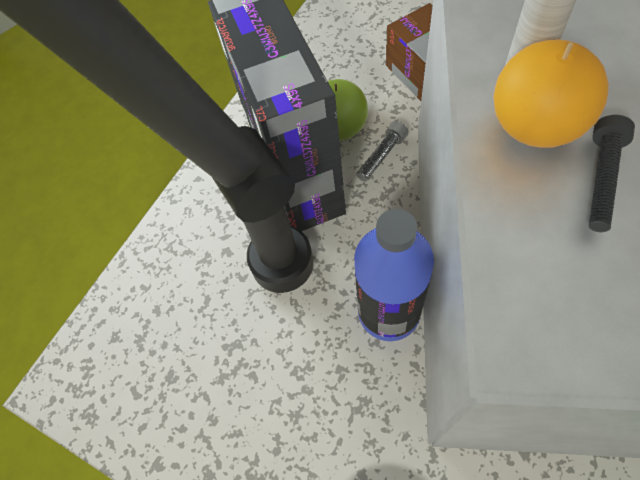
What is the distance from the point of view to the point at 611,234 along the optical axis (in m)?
0.309

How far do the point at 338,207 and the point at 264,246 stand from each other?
124 mm

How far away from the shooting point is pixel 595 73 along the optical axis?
295mm

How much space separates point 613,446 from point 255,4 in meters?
0.485

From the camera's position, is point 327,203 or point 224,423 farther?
point 327,203

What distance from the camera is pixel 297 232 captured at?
0.560m

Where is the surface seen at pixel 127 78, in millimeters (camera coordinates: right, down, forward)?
(-100, -84, 269)

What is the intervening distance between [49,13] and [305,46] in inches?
10.36

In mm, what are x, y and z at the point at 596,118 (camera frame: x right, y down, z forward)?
(163, -72, 306)

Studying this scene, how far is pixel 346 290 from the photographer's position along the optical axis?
0.562 meters

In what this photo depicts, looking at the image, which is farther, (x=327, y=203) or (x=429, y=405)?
(x=327, y=203)

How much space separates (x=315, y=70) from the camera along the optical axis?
0.441 meters

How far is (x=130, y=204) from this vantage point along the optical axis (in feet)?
5.775

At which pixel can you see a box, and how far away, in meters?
(285, 102), 0.428 meters

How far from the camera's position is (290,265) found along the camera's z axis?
54.3 centimetres

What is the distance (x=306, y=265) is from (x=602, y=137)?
0.305 metres

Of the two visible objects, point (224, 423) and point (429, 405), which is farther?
point (224, 423)

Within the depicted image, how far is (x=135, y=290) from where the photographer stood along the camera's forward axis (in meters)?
0.585
